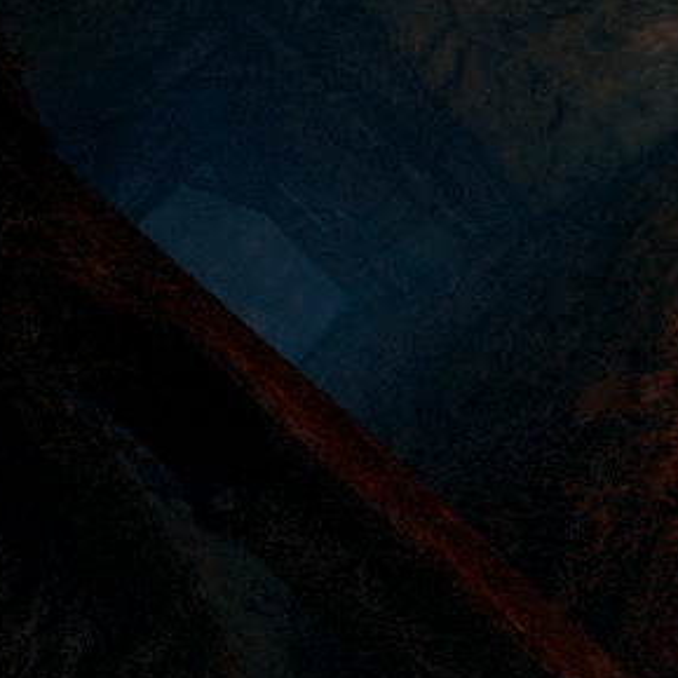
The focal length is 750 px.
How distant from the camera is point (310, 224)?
503 inches

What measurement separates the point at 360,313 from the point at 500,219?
6.17 meters

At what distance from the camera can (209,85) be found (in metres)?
10.4

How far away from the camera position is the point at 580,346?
4.92 metres

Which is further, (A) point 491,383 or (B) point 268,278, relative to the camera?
(B) point 268,278

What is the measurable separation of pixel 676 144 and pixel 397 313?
512 cm

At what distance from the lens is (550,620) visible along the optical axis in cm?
250

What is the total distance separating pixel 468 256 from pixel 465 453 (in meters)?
4.56

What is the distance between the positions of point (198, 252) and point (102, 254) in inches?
594

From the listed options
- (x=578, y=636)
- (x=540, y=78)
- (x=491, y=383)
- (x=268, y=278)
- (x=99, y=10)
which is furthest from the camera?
(x=268, y=278)

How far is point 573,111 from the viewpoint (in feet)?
22.7

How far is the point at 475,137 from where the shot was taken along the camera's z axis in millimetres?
7863

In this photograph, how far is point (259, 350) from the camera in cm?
234

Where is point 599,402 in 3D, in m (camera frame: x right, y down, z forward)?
(1.40, 0.31, 4.09)

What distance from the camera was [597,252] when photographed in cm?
571

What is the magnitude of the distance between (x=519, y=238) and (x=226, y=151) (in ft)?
17.4

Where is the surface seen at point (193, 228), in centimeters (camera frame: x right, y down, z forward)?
(-323, -254, 1670)

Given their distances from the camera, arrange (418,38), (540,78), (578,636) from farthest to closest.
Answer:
(418,38) > (540,78) > (578,636)

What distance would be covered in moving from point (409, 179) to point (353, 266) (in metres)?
4.31

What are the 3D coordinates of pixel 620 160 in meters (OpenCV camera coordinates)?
(2.71, -1.72, 6.90)

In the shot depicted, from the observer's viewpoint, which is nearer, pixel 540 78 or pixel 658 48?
pixel 658 48

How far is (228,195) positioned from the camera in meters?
12.8

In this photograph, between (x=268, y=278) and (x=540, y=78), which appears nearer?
(x=540, y=78)
